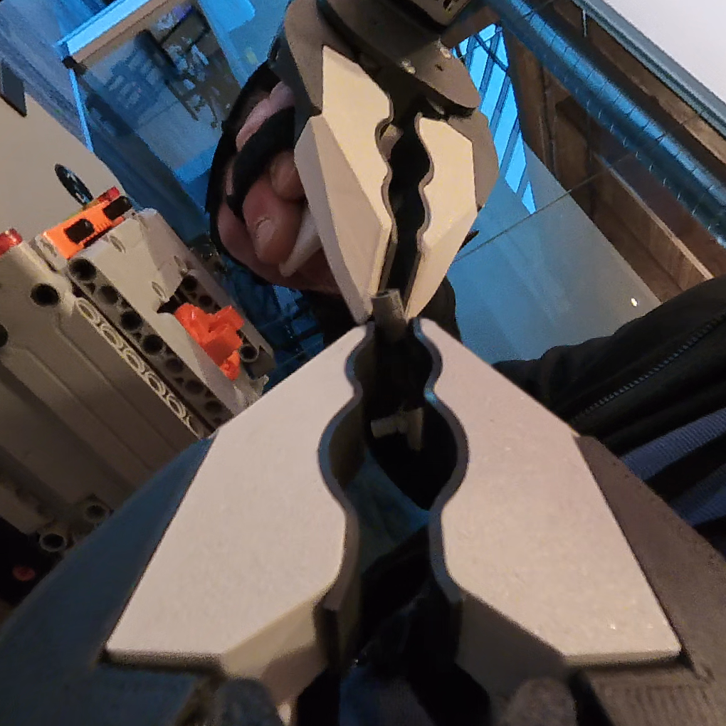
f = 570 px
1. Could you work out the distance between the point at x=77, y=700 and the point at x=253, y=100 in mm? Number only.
237
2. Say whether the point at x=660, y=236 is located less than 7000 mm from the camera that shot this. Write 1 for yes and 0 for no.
1
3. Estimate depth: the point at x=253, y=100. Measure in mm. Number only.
248
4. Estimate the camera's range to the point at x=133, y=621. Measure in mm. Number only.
67
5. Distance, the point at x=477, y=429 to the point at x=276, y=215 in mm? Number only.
132
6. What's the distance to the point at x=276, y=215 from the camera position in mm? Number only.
202
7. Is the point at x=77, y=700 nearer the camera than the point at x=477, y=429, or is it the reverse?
point at x=77, y=700
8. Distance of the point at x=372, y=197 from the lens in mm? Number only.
161
